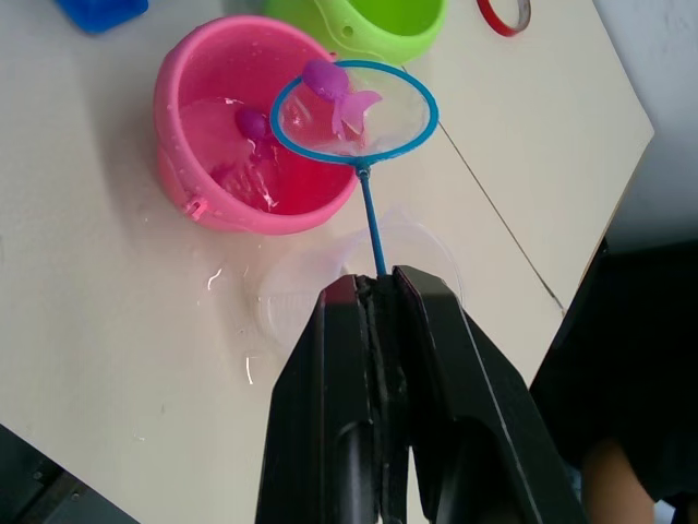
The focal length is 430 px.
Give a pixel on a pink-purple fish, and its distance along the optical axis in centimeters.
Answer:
(333,90), 19.2 centimeters

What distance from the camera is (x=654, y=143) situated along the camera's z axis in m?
0.695

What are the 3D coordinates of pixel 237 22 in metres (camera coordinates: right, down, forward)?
(-0.056, -0.119, 0.213)

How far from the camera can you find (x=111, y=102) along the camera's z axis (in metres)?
0.251

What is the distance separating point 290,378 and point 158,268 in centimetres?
21.8

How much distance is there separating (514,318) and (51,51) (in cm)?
42.8

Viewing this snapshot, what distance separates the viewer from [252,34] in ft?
0.735

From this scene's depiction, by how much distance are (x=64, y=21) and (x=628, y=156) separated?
0.700 metres

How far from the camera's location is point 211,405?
26.3cm

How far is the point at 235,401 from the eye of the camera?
0.892ft

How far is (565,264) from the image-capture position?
49.9cm

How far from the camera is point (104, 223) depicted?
0.242 meters

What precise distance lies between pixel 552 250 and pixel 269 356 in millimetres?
356

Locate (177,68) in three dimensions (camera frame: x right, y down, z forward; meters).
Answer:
(-0.081, -0.090, 0.201)

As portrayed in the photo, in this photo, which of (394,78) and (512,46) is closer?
(394,78)

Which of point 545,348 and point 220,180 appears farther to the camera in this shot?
point 545,348

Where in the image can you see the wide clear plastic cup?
(317, 288)

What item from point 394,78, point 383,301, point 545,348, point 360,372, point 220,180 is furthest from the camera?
point 545,348

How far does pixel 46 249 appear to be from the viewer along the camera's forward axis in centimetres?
22.5
